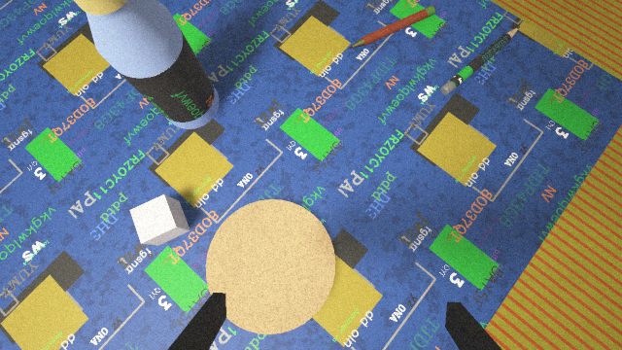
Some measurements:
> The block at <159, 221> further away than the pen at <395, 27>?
No.
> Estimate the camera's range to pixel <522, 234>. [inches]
Roughly 10.4 in.
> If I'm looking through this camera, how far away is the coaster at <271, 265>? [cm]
About 25.9 cm from the camera.
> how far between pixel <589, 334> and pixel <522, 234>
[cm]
Best guess: 102.1 cm.
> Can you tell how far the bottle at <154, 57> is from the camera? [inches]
7.9 in, roughly.
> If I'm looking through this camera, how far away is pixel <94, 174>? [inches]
Estimated at 11.3 in.
